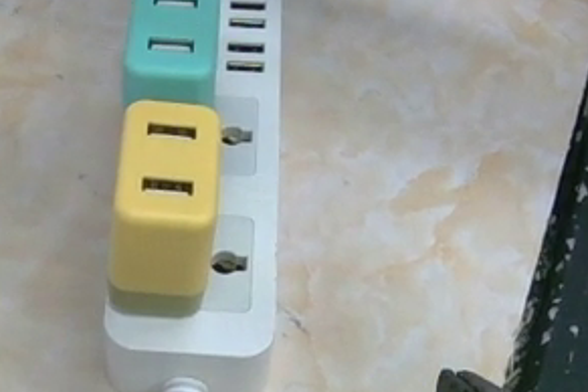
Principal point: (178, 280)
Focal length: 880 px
What is the position of the white power strip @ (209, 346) in m, measured from the camera along the axes x right, y down, z forward?
(0.009, 0.018, 0.240)
